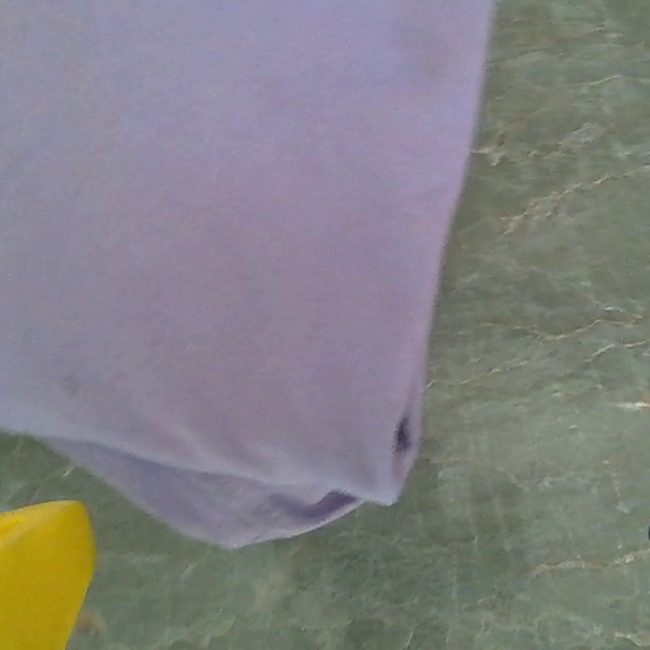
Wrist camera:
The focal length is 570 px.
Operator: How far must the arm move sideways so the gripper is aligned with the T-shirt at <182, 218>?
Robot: left by 5.5 cm
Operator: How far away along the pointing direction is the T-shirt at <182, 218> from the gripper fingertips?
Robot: about 9.1 cm
